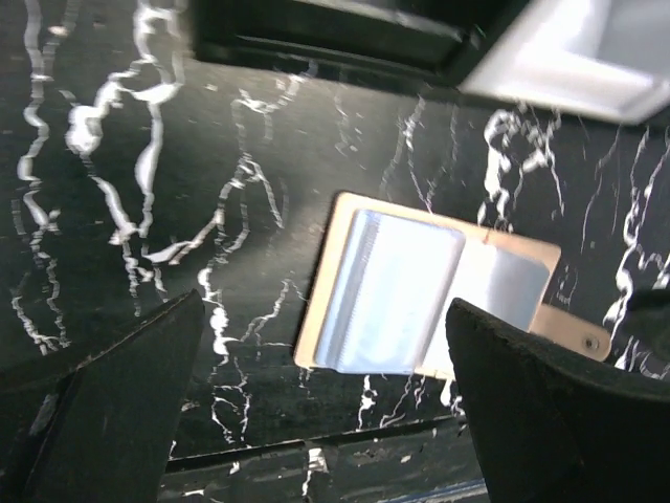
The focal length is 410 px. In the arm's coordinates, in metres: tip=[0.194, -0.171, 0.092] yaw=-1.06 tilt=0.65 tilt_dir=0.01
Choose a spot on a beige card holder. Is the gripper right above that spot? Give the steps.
Beige card holder: at (552, 324)
Going straight down, the gripper lands at: (275, 247)
Gap right in the image ≈ 0.184 m
Gap up in the image ≈ -0.066 m
Image right, in the arm's axes = (cos(yaw), sin(yaw)) = (cos(-1.06), sin(-1.06)) = (0.489, -0.872)
Image up, in the arm's axes = (-sin(yaw), cos(yaw)) = (0.872, 0.489)
Move = gap right × image right + gap up × image up = 0.184 × (0.489, -0.872) + (-0.066) × (0.872, 0.489) = (0.032, -0.193) m
Target = tip + move = (0.194, -0.171) + (0.032, -0.193) = (0.226, -0.364) m
Length of the move = √(0.032² + (-0.193)²) = 0.196 m
Lined up (within 0.02 m)? 0.196 ≥ 0.02, so no
